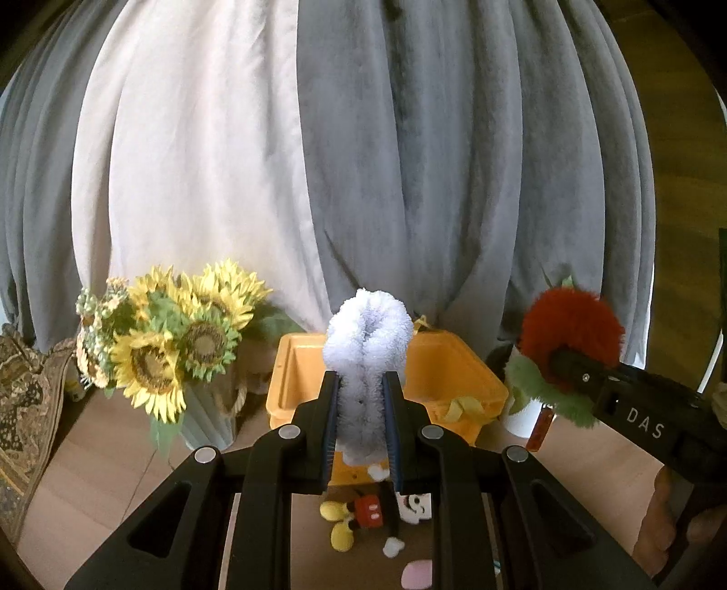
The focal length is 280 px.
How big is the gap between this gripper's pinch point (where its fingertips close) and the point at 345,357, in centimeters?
1.7

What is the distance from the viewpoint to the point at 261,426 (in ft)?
1.35

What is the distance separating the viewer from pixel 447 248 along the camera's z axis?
1.433ft

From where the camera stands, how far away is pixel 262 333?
15.29 inches

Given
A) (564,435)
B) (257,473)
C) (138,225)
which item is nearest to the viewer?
(257,473)

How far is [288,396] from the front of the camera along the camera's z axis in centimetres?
32.1

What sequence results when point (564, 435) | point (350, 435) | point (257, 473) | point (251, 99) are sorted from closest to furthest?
point (257, 473) < point (350, 435) < point (251, 99) < point (564, 435)

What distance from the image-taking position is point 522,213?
16.82 inches

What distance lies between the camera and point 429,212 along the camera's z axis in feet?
1.28

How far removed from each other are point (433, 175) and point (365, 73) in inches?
7.18

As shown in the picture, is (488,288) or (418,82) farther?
(488,288)

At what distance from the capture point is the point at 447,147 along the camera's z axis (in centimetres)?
36.4

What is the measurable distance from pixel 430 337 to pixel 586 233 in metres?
0.34

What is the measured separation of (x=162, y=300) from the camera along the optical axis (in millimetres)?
238

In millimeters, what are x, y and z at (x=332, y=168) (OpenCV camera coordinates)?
(-41, -207, 376)

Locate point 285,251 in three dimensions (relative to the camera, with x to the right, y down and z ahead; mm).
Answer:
(-110, -83, 392)

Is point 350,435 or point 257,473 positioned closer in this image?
point 257,473

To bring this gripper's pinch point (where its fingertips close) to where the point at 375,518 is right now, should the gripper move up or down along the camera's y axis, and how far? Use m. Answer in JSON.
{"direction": "down", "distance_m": 0.202}

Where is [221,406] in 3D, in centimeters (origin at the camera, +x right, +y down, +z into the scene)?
(-17.7, 12.5, 30.9)

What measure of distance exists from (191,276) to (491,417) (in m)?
0.47

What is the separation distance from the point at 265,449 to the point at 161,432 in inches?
9.72

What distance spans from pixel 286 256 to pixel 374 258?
0.428ft

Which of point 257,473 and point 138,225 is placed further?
point 138,225

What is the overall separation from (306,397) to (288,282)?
0.20 m

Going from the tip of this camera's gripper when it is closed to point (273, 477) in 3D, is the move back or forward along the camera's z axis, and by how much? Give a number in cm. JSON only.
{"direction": "back", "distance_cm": 7.4}

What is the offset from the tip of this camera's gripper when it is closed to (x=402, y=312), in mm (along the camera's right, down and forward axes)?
(21, -33, 8)

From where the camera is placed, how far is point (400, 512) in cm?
25.6
